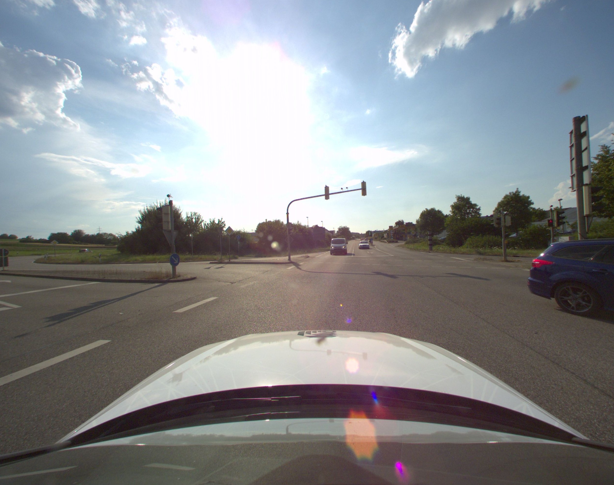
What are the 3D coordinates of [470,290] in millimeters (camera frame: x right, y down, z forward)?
(4857, 1400, 6864)

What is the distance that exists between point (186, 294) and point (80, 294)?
160 inches

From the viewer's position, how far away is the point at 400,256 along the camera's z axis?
21.2 m

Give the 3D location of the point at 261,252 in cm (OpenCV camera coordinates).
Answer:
(-718, 159, 3744)

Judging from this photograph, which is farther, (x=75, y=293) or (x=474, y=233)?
(x=474, y=233)

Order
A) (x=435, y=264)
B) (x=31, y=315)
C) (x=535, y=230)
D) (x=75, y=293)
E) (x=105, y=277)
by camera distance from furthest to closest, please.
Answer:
1. (x=535, y=230)
2. (x=435, y=264)
3. (x=105, y=277)
4. (x=75, y=293)
5. (x=31, y=315)

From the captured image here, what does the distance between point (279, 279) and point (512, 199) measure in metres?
42.4

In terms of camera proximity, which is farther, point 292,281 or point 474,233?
point 474,233

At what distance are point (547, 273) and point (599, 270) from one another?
2.64ft

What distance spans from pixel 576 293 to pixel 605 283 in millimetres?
512

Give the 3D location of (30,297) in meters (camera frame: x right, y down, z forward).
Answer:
(-9.31, 1.81, 8.27)

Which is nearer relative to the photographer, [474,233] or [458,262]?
[458,262]

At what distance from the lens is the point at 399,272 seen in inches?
441

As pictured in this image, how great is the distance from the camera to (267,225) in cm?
3931

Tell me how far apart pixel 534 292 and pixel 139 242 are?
47.5 metres

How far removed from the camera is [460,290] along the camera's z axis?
22.5ft

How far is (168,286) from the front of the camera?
945cm

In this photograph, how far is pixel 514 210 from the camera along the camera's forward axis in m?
34.8

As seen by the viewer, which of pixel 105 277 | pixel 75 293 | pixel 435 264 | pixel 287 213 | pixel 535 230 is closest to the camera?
pixel 75 293

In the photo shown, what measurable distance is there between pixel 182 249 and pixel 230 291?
3359cm

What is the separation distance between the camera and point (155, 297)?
7336 millimetres

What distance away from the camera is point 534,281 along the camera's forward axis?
517 centimetres

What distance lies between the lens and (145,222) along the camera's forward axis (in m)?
45.9
